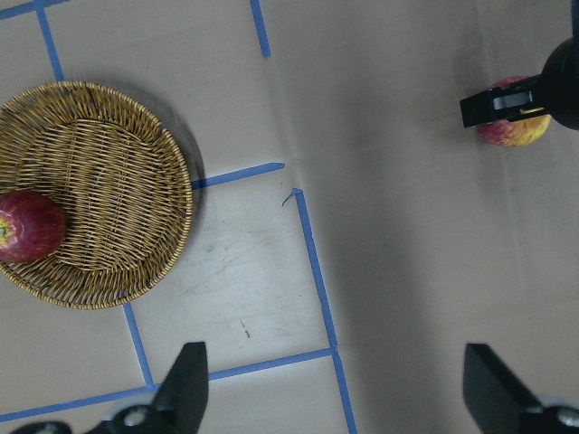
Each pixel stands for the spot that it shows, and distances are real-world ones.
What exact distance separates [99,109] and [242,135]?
0.159 metres

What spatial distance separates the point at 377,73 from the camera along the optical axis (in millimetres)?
467

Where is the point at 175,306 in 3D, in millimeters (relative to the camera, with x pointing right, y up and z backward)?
(-150, -111, -520)

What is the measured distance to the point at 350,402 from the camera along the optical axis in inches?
21.32

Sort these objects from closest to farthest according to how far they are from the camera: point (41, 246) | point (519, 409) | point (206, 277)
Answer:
1. point (519, 409)
2. point (41, 246)
3. point (206, 277)

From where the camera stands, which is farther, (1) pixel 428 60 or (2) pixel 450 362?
(2) pixel 450 362

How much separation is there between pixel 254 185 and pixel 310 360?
0.755ft

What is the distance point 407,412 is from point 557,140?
37.9cm

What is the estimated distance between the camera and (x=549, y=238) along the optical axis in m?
0.501

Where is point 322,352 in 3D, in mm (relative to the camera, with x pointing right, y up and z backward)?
(31, -169, -530)

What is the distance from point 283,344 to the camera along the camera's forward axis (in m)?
0.528

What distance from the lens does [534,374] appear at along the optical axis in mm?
535

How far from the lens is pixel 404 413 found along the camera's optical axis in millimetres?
544

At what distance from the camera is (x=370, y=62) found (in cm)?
46.5

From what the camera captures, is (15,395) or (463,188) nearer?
(463,188)

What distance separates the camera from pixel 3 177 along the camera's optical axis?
483 mm

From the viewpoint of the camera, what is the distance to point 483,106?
0.360m

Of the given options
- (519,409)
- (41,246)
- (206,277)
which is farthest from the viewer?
(206,277)

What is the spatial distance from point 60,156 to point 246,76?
0.767ft

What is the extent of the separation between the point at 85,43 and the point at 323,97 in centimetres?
26.9

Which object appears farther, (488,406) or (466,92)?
(466,92)

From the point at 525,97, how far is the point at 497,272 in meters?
0.244

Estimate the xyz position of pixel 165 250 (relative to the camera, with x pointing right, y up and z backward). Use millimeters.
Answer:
(-153, -39, -487)
